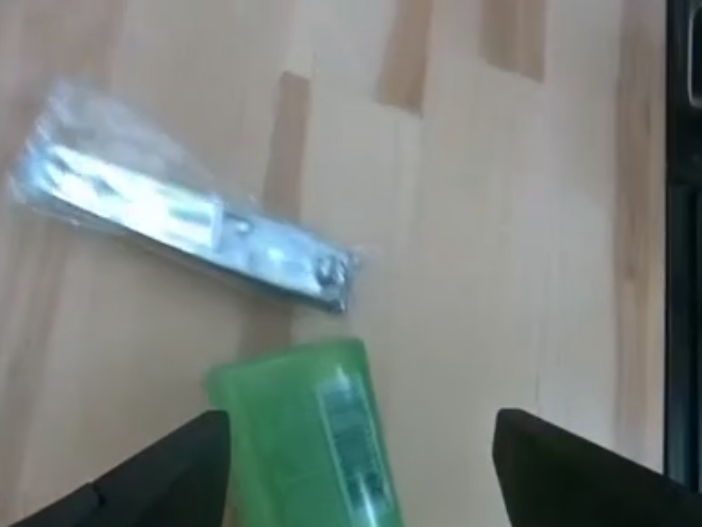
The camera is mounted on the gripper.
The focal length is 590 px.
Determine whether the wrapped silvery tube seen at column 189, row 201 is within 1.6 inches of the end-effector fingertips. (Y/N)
N

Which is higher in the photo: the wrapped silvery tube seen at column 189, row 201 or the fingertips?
The wrapped silvery tube seen at column 189, row 201 is higher in the photo.

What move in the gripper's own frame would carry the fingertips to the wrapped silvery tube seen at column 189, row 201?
Move the gripper 1.6 inches left, 1.4 inches up and 1.8 inches forward.

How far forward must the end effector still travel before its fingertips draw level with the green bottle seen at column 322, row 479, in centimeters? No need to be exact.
That'd be 1 centimeter.

